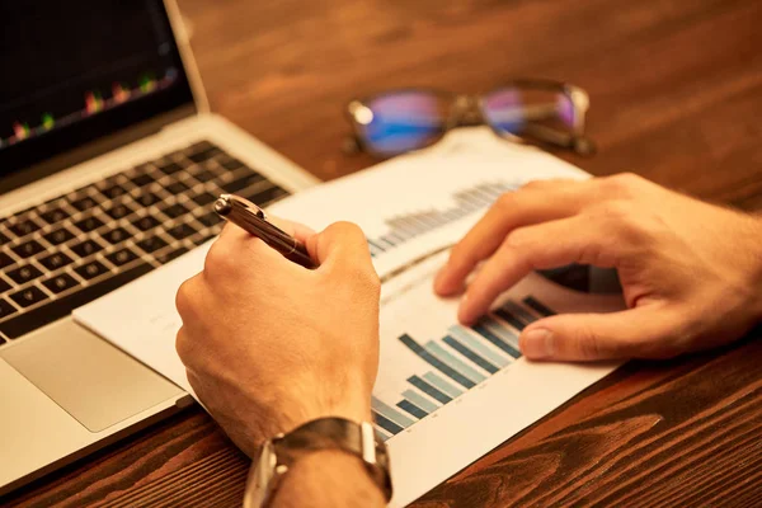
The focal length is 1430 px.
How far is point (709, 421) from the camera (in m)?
0.626
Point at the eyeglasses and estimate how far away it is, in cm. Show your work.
Pixel: (452, 111)
Edges: (351, 121), (584, 113)
Apparent size = sqrt((584 - 351)^2 + (121 - 113)^2) = 233 px
True size: about 13.9 cm
Distance = focal length * true size / apparent size = 1430 * 13.9 / 233 = 85.3 cm
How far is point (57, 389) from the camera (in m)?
0.636
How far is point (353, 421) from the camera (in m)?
0.587
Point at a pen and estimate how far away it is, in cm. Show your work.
Pixel: (262, 227)
Edges: (219, 198), (314, 264)
Apparent size = sqrt((314 - 219)^2 + (264 - 198)^2) = 116 px
True size: about 5.0 cm
Distance = focal length * true size / apparent size = 1430 * 5.0 / 116 = 61.6 cm
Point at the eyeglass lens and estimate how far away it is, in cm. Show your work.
Pixel: (403, 121)
Edges: (360, 130), (447, 111)
Apparent size = sqrt((447 - 360)^2 + (130 - 111)^2) = 89 px
True size: about 5.3 cm
Distance = focal length * true size / apparent size = 1430 * 5.3 / 89 = 85.2 cm
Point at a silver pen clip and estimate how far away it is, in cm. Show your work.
Pixel: (236, 205)
Edges: (215, 202), (263, 211)
Apparent size = sqrt((263 - 215)^2 + (211 - 202)^2) = 49 px
True size: about 2.1 cm
Distance = focal length * true size / apparent size = 1430 * 2.1 / 49 = 61.3 cm
